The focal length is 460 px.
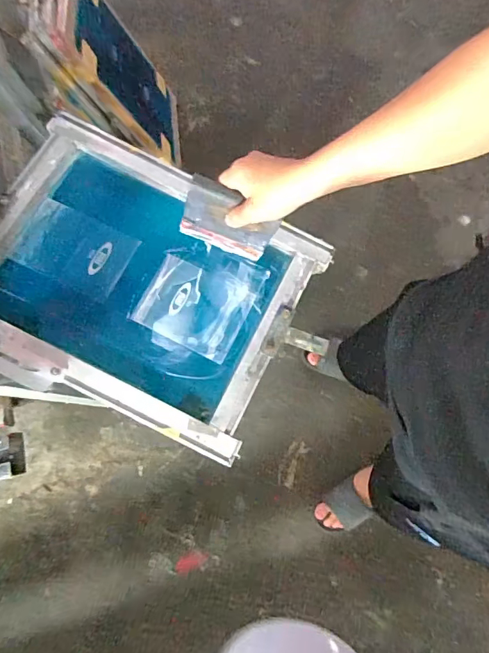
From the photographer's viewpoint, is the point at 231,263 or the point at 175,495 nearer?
the point at 231,263

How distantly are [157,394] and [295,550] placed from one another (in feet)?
2.785

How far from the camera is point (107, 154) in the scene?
75.0cm

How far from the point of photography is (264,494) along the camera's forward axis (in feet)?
4.301

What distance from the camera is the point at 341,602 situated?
1.251 m

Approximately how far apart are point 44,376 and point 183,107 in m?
1.237

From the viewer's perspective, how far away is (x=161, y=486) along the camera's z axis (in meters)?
1.339

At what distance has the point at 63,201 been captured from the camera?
75.2 cm

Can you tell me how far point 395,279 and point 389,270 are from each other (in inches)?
1.39

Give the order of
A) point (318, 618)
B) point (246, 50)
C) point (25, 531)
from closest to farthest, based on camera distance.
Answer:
1. point (318, 618)
2. point (25, 531)
3. point (246, 50)

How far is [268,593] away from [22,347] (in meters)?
0.988

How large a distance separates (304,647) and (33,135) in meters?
0.837

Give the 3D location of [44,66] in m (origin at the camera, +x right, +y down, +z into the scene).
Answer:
(-0.462, -0.604, 1.071)

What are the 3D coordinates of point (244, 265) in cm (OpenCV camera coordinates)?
(0.1, -10.0, 74.5)

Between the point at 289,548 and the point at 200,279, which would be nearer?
the point at 200,279

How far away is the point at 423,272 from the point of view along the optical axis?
1.443 m

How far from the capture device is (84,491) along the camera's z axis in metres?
1.372

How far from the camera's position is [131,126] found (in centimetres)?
125.6

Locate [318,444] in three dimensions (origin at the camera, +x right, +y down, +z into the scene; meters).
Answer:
(0.220, 0.343, 1.346)

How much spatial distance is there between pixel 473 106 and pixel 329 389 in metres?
1.102

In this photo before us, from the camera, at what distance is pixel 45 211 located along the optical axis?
29.16 inches

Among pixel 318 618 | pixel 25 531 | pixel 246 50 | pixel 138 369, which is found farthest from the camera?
pixel 246 50

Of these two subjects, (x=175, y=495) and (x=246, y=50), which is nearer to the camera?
(x=175, y=495)
